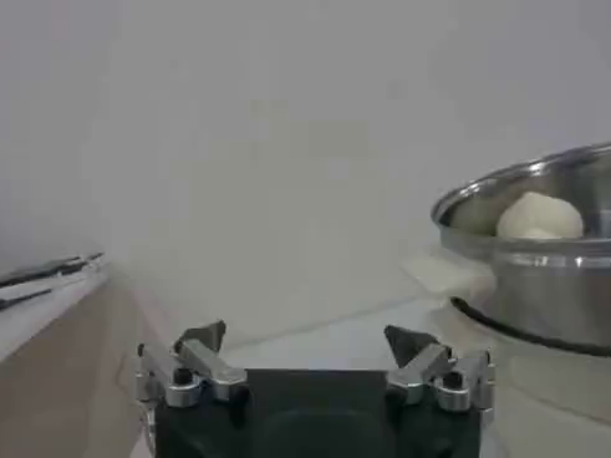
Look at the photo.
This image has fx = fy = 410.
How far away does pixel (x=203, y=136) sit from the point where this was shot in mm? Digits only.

656

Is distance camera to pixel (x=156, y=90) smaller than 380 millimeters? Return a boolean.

False

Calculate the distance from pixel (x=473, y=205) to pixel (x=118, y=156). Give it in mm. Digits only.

544

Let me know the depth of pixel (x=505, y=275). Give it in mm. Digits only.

277

